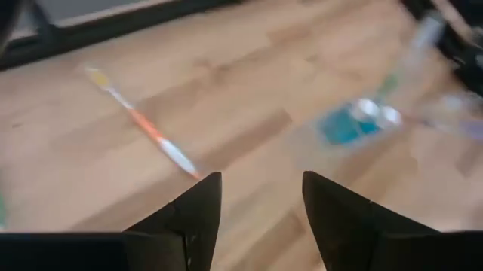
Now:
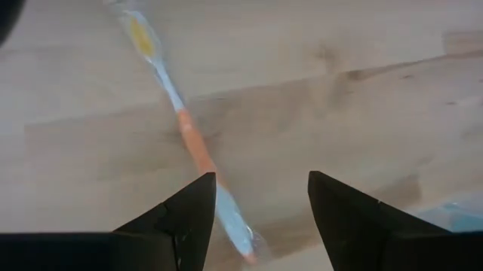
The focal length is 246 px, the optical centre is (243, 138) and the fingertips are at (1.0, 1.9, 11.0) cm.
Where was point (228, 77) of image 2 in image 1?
[153, 87]
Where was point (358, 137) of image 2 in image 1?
[237, 98]
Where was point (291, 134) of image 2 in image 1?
[198, 106]
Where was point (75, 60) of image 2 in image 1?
[67, 99]
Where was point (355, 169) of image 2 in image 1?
[241, 115]
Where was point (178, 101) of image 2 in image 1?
[129, 105]
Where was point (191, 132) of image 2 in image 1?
[141, 118]
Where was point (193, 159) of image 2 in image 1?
[147, 132]
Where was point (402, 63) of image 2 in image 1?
[249, 54]
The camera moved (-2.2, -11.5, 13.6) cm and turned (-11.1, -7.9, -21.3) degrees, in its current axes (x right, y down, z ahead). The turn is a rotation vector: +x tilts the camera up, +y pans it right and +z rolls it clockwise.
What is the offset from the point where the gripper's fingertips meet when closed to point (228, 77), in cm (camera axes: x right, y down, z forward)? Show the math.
Same point in image 1: (153, 87)
Lens distortion: small
Corrected for the turn = (153, 87) rotated by (11.1, 7.9, 21.3) degrees = (218, 13)
Shift in y = 13 - 77 = -64 px
Pixels from centre = 13 - 138 = -125 px
Depth = (focal length * move down - pixels from centre * move ahead) / shift = (246 * (-11.5) - (-125) * 13.6) / (-64) = (-2829 - (-1700)) / (-64) = -1129 / (-64) = 17.6 cm
Right of the camera = (x - centre x) * depth / focal length = (228 - 243) * 17.6 / 246 = -1.1 cm
Down from the camera = (y - centre y) * depth / focal length = (77 - 138) * 17.6 / 246 = -4.4 cm
From the fingertips = (right, down, depth) - fingertips = (-1.1, -4.4, 17.6) - (1.0, 1.9, 11.0) = (-2.1, -6.3, 6.6) cm
Between the fingers? no
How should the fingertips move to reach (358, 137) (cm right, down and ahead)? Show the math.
Same point in image 1: (237, 98)
Lens distortion: small
Corrected for the turn = (237, 98) rotated by (11.1, 7.9, 21.3) degrees = (296, 54)
Shift in y = 54 - 137 = -83 px
Pixels from centre = 54 - 138 = -84 px
Depth = (focal length * move down - pixels from centre * move ahead) / shift = (246 * (-11.5) - (-84) * 13.6) / (-83) = (-2829 - (-1142.4)) / (-83) = -1686.6 / (-83) = 20.3 cm
Right of the camera = (x - centre x) * depth / focal length = (358 - 243) * 20.3 / 246 = 9.5 cm
Down from the camera = (y - centre y) * depth / focal length = (137 - 138) * 20.3 / 246 = -0.1 cm
From the fingertips = (right, down, depth) - fingertips = (9.5, -0.1, 20.3) - (1.0, 1.9, 11.0) = (8.5, -2.0, 9.3) cm
Between the fingers? no
